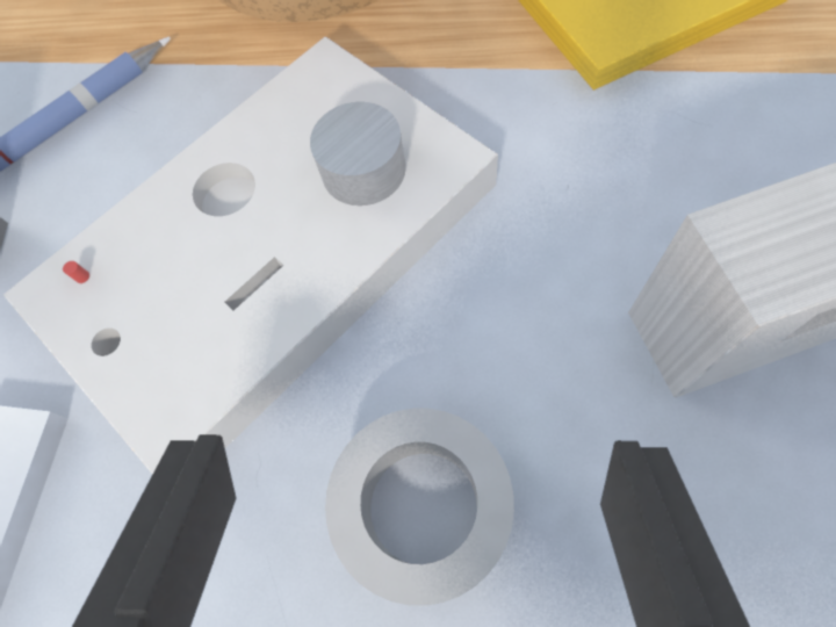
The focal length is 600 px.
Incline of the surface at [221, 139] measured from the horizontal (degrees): 0
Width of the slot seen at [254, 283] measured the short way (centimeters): 0.5
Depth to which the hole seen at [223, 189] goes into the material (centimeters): 0.8
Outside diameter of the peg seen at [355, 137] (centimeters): 3.0
